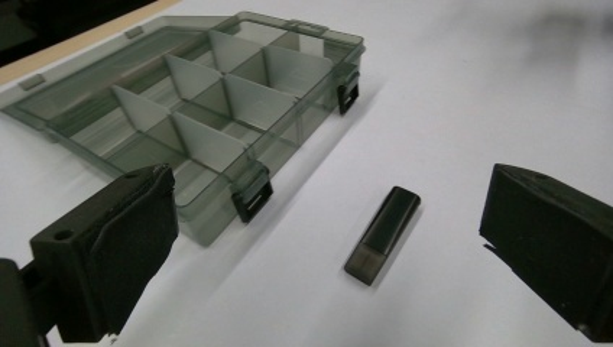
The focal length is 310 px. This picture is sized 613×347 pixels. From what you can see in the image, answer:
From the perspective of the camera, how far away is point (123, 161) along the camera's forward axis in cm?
17.8

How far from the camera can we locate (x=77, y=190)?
0.689ft

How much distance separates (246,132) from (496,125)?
19.0 cm

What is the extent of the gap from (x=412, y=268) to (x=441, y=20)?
31.4 cm

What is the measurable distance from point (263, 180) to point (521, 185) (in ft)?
0.42

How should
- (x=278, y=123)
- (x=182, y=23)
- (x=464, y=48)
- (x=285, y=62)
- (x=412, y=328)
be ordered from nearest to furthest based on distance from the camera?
(x=412, y=328) → (x=278, y=123) → (x=285, y=62) → (x=464, y=48) → (x=182, y=23)

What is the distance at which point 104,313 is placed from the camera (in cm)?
5.7

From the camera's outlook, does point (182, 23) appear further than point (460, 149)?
Yes

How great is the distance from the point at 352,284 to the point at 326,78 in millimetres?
133

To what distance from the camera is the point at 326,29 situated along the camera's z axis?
0.27 m

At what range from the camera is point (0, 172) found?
0.22 m

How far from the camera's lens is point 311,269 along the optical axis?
6.55 inches

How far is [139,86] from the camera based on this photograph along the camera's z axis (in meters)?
0.24

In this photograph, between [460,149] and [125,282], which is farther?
[460,149]

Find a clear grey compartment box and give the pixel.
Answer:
(217, 109)

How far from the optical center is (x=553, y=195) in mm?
70

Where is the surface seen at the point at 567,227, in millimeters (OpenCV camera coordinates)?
(54, 11, 64)

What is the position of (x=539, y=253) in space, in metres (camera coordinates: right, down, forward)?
(0.052, 0.018, 0.069)
